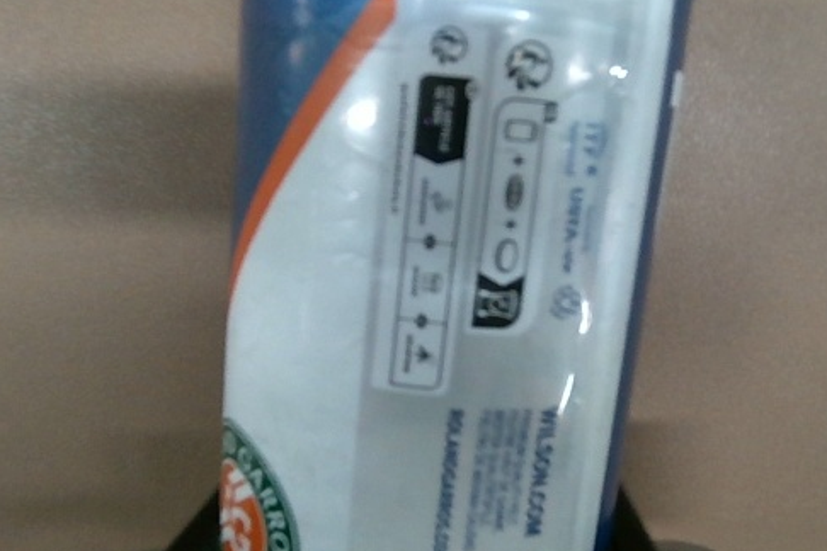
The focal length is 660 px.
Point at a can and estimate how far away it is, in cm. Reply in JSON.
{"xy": [461, 216], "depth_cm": 8.9}
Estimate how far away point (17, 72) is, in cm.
14.7
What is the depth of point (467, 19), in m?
0.08
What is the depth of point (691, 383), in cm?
16.2
